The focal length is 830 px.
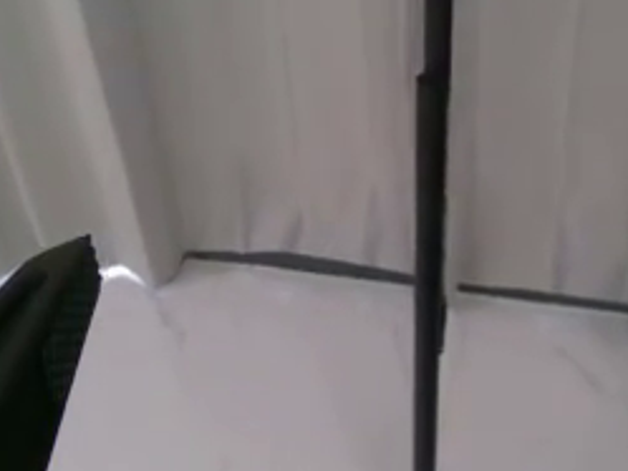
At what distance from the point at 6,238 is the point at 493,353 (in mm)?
965

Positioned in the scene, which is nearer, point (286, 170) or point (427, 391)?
point (427, 391)

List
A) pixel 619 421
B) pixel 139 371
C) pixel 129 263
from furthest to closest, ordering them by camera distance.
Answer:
pixel 129 263 > pixel 139 371 > pixel 619 421

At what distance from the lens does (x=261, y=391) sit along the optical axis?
1410 millimetres

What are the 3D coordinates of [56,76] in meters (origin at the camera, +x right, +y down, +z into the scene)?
(-0.441, -0.271, 1.454)

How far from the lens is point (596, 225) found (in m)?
1.470

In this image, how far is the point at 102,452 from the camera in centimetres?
132.0

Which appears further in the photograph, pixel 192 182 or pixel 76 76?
pixel 192 182

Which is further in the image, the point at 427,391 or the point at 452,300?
the point at 452,300

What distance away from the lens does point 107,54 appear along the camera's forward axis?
1415 mm

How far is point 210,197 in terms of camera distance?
166.9cm

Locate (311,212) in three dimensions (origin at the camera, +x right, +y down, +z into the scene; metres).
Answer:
(-0.003, -0.042, 1.644)

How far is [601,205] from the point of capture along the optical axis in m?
1.448

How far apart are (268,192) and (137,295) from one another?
1.082 feet

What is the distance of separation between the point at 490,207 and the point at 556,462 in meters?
0.490

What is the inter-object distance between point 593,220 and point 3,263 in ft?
3.749

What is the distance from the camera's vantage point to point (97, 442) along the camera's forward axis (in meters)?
1.337

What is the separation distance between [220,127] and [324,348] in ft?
1.509

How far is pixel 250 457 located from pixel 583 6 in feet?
2.856

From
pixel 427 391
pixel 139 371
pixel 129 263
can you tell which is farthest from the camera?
pixel 129 263

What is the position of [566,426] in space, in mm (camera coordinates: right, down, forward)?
(407, 310, 1300)

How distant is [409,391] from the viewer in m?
1.387

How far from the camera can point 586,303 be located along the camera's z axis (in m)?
1.530
